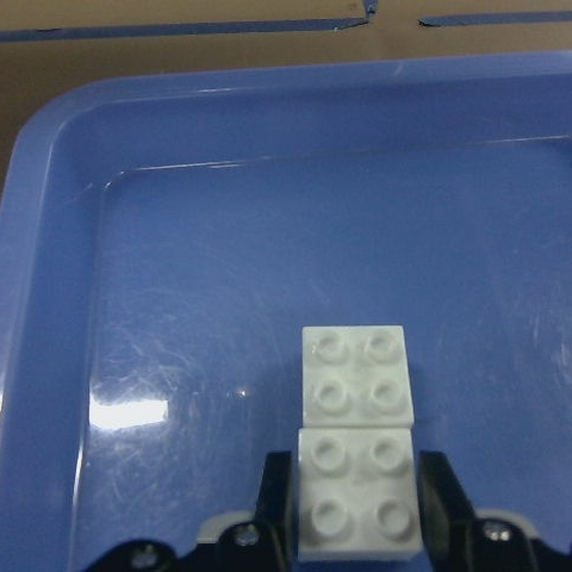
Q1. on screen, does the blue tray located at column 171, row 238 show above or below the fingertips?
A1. above

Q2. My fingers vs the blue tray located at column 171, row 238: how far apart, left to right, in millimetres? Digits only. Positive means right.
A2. -69

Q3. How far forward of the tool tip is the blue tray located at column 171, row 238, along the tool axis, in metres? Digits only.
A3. 0.064

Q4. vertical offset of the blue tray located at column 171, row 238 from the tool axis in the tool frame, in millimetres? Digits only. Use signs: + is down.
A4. -72

